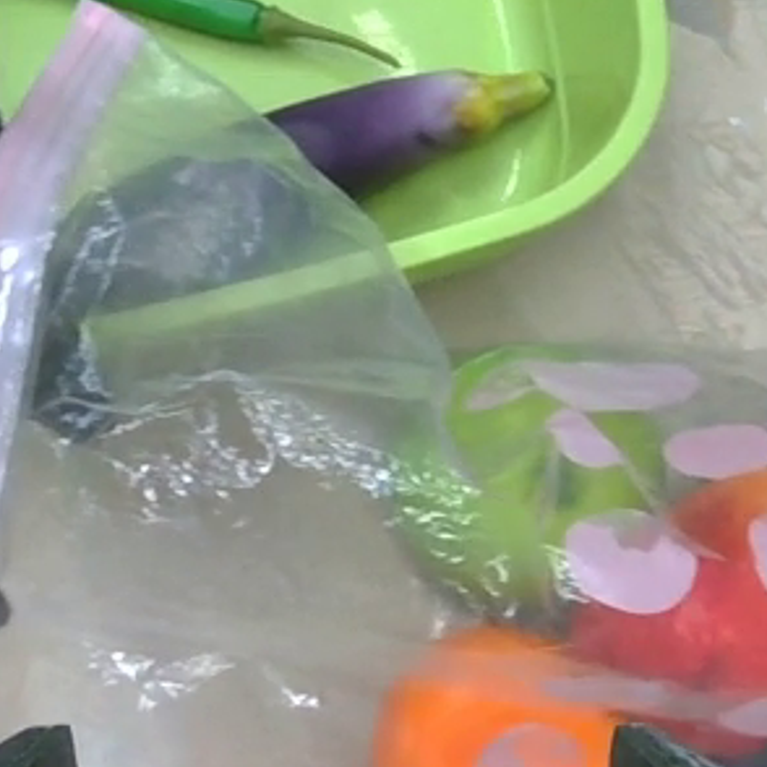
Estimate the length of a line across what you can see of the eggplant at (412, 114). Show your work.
Actual size ~ 2.9 cm
Opposite edges: (401, 75), (426, 161)
Size in the image = sqrt((426 - 401)**2 + (161 - 75)**2) = 90 px
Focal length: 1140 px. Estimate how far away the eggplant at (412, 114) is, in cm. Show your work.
Depth = focal length * actual size / size in the image = 1140 * 2.9 / 90 = 36.7 cm
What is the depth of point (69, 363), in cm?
22.4
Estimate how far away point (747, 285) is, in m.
0.388
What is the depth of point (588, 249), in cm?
39.3
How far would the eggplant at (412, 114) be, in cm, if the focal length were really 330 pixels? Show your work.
Depth = focal length * actual size / size in the image = 330 * 2.9 / 90 = 10.6 cm
